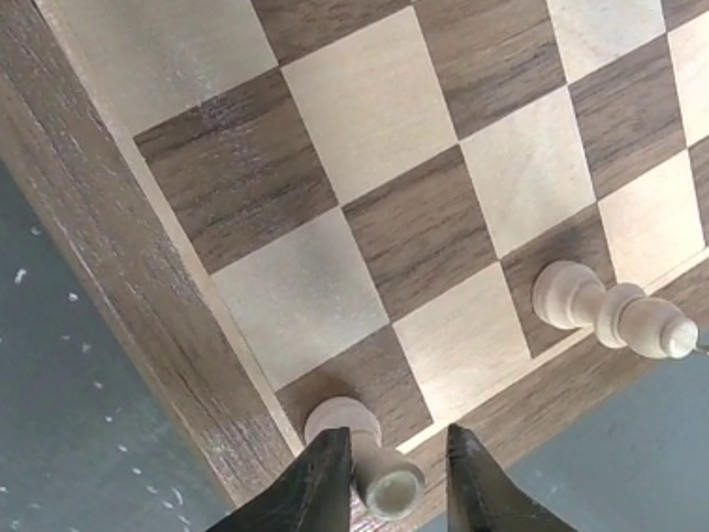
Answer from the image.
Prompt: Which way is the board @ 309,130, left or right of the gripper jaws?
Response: Left

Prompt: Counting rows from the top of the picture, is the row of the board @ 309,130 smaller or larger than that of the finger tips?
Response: Smaller

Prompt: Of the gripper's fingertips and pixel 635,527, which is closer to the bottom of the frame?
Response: Pixel 635,527

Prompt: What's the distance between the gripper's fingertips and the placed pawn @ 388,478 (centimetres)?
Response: 0.6 cm

